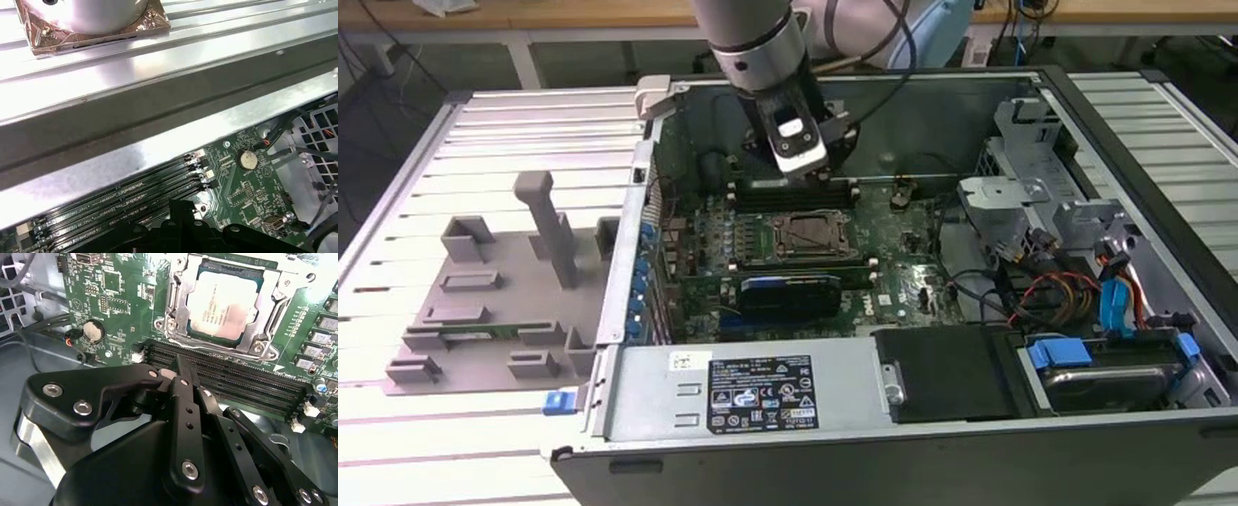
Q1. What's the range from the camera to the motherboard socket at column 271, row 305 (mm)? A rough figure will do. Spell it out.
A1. One hundred thirty-nine millimetres

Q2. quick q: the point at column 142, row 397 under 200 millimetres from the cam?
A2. Yes

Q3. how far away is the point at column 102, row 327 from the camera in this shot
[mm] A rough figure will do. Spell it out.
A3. Two hundred three millimetres

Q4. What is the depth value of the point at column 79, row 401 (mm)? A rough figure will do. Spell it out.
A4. Seventy-three millimetres

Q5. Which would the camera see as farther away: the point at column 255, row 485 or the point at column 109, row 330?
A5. The point at column 109, row 330

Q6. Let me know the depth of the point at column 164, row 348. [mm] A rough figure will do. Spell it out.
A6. One hundred ninety-one millimetres

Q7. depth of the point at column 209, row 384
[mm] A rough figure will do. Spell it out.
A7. One hundred ninety-eight millimetres

